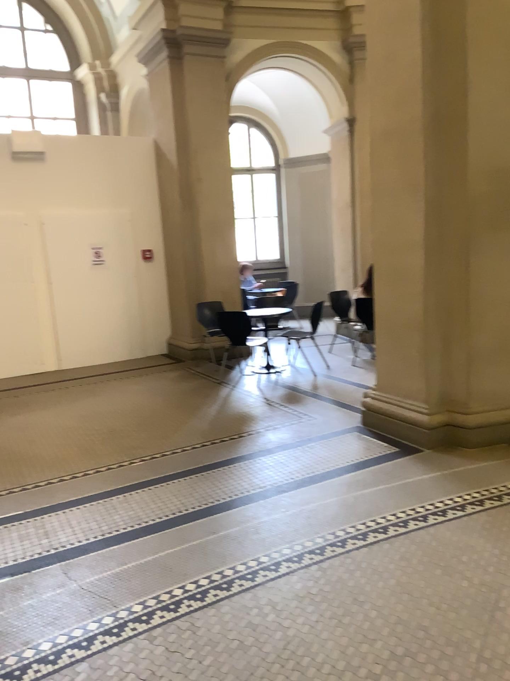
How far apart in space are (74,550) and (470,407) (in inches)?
107

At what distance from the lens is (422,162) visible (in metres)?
3.82

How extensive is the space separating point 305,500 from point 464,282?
1830 millimetres

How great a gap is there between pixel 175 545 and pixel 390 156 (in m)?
2.90

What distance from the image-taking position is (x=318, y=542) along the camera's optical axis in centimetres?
278

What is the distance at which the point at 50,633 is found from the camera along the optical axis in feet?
7.34

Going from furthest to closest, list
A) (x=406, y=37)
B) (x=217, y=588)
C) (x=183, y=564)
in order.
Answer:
(x=406, y=37) → (x=183, y=564) → (x=217, y=588)

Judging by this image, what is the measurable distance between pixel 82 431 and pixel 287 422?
5.70 ft

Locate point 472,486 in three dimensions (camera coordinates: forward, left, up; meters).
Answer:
(3.30, -1.26, -0.86)

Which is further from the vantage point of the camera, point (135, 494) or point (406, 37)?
point (406, 37)

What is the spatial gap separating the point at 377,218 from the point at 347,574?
103 inches

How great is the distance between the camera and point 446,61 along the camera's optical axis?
3.70 meters

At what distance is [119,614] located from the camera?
2.33 meters

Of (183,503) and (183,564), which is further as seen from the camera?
(183,503)

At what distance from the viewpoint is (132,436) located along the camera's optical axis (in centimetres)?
461

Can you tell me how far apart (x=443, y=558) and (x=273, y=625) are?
34.4 inches

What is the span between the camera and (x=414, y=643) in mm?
2049

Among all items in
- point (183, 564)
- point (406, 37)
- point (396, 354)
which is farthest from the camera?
point (396, 354)

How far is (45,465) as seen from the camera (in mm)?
4059

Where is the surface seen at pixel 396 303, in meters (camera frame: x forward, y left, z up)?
(4.16, -1.02, 0.26)

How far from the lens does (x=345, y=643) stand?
6.80 ft

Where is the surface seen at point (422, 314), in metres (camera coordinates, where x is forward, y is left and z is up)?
(3.94, -1.15, 0.17)
